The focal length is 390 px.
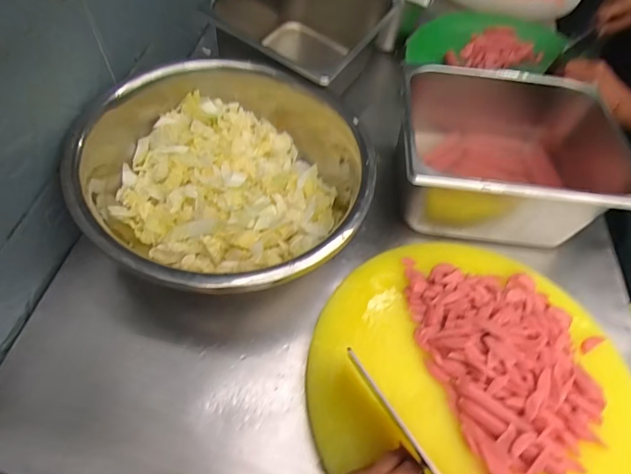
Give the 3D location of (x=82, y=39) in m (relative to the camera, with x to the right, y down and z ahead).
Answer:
(-0.274, -0.233, 0.446)

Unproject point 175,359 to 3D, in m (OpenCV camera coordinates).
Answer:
(-0.166, 0.145, 0.458)

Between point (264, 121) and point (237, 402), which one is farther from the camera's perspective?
point (264, 121)

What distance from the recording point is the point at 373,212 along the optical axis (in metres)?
0.623

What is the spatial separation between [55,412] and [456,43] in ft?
3.034

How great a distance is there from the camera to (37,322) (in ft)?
1.501

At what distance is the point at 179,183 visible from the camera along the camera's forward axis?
1.715 ft

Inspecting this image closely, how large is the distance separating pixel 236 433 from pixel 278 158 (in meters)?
0.402

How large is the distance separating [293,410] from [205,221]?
0.843 feet

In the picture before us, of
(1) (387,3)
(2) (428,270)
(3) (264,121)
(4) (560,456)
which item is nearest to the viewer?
(4) (560,456)

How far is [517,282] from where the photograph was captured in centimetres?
54.6

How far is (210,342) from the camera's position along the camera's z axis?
19.11 inches

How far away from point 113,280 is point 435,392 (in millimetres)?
462

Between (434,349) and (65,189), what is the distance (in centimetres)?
46.3

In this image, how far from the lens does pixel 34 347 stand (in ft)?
1.509

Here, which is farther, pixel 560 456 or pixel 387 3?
pixel 387 3

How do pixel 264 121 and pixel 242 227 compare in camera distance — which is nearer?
pixel 242 227

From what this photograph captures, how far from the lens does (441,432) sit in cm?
43.7

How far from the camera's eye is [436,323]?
0.495 meters

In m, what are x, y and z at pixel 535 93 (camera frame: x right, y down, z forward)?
(0.361, -0.236, 0.650)

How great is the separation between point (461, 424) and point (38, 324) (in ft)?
1.653

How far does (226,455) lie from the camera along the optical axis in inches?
16.62

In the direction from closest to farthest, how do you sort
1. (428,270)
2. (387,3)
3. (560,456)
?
1. (560,456)
2. (428,270)
3. (387,3)
